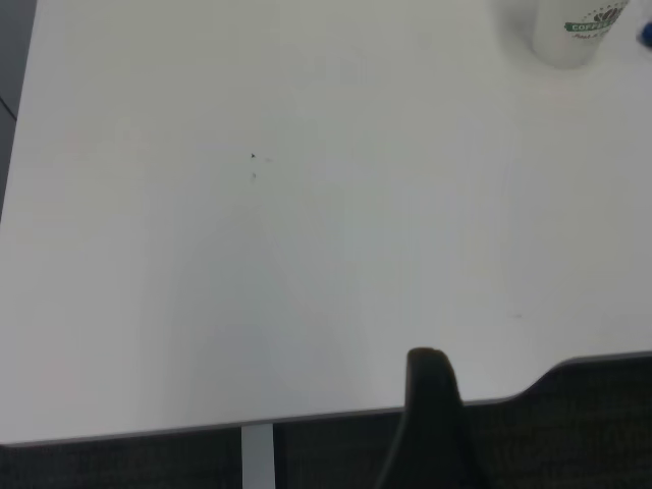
estimated depth of the spot at pixel x=6, y=91	101.2 cm.
the spot at pixel x=391, y=176 distance from viewpoint	55.2 cm.
the spot at pixel x=559, y=381 depth value	136.0 cm.
